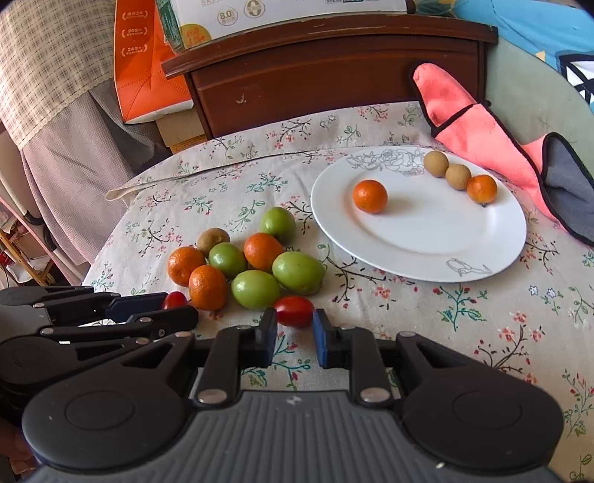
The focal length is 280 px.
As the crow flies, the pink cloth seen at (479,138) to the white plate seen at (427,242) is 21cm.
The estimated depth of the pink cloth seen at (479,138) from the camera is 28cm.
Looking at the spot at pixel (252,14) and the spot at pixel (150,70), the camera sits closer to the spot at pixel (252,14).
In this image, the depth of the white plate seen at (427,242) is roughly 20cm.
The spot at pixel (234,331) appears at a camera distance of 10cm.
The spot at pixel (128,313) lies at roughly 17cm from the camera.
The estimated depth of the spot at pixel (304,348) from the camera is 16cm.
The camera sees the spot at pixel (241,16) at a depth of 29cm.
